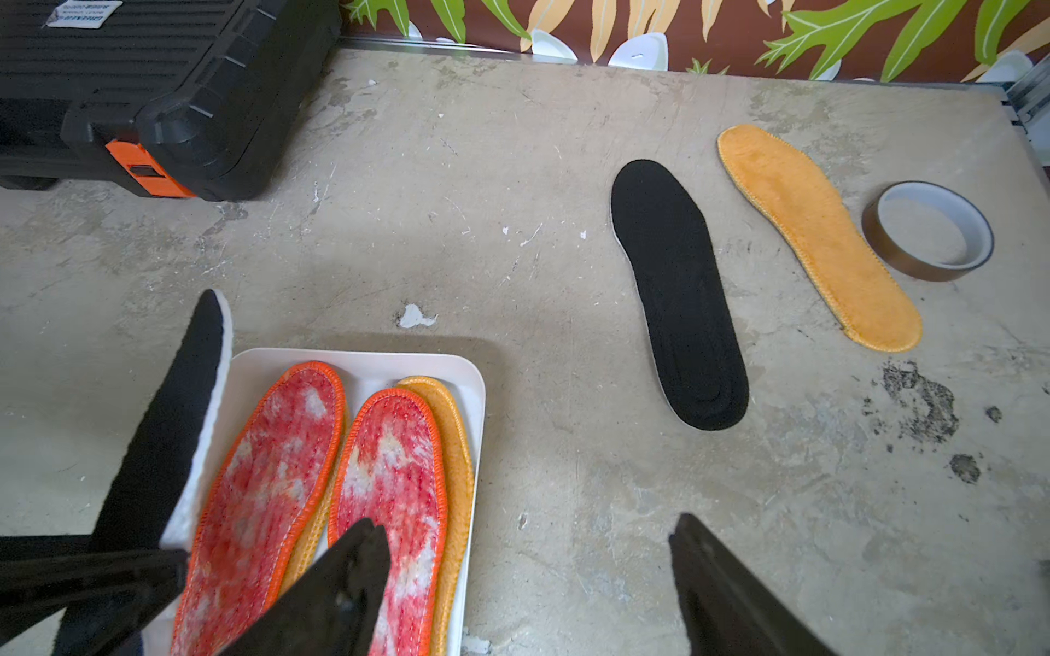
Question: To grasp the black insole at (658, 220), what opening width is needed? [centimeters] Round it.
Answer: Approximately 7 centimeters

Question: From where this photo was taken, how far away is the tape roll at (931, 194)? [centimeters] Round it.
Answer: Approximately 32 centimeters

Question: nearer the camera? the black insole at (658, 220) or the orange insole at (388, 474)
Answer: The orange insole

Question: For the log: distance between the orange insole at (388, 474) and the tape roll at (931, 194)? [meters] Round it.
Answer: Approximately 0.50 meters

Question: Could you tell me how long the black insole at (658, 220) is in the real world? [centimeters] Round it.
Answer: Approximately 24 centimeters

